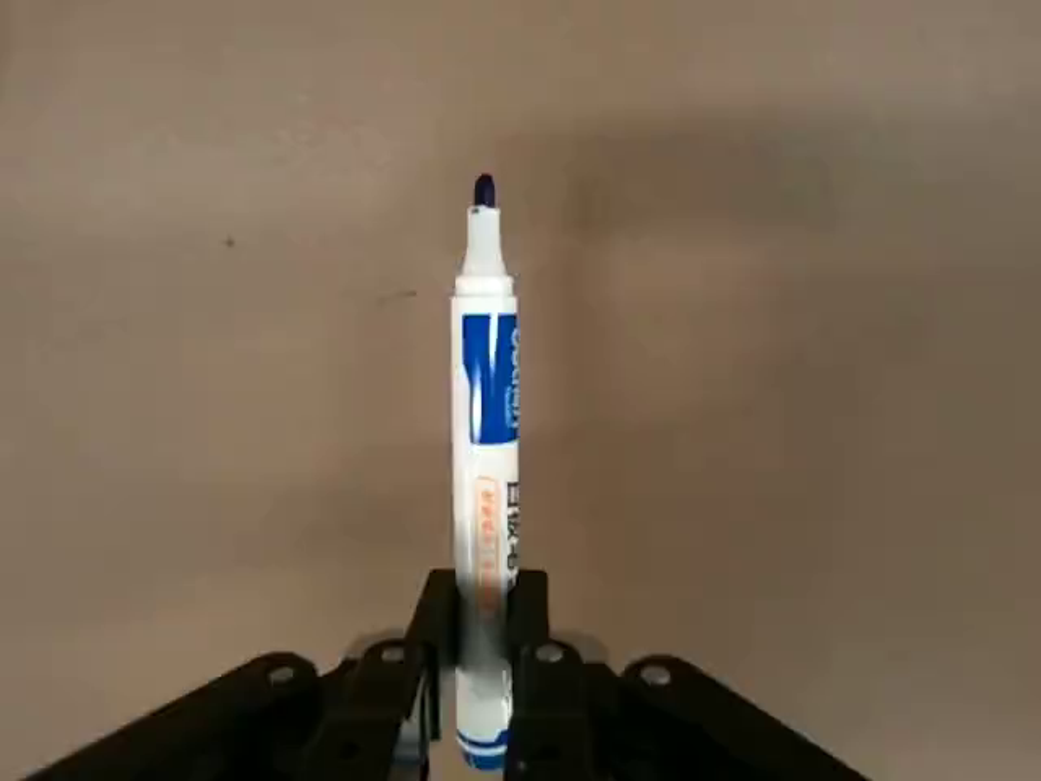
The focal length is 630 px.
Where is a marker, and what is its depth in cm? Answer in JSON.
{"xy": [485, 399], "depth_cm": 13.5}
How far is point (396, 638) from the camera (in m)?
0.12
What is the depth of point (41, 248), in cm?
18.8
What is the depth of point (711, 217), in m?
0.19
